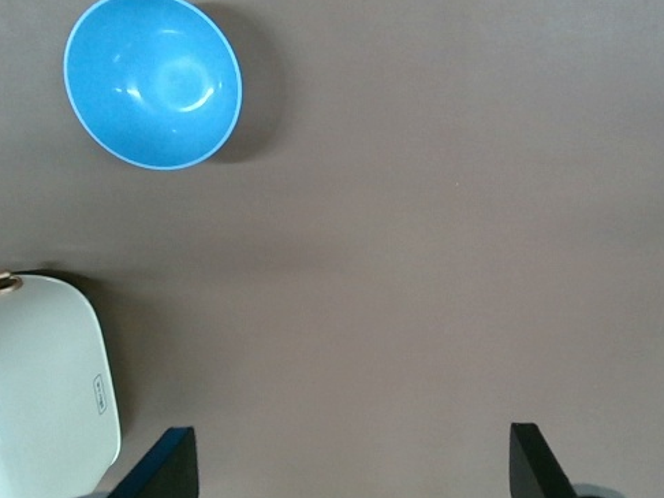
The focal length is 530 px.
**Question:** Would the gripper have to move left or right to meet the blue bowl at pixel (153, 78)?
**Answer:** left

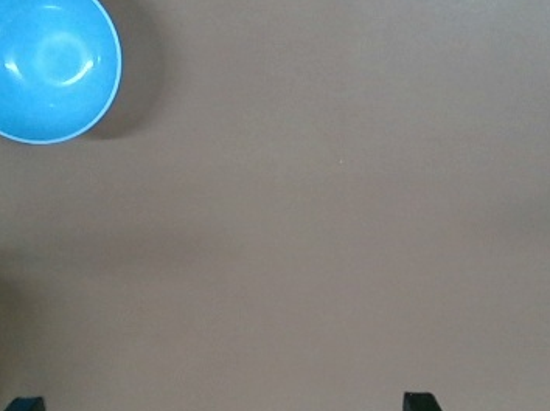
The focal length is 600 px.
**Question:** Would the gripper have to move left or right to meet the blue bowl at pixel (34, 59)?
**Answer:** left

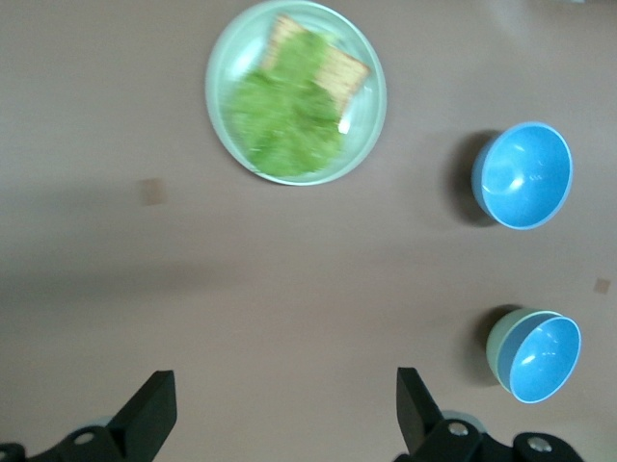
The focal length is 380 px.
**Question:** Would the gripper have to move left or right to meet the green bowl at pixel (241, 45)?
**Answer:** left

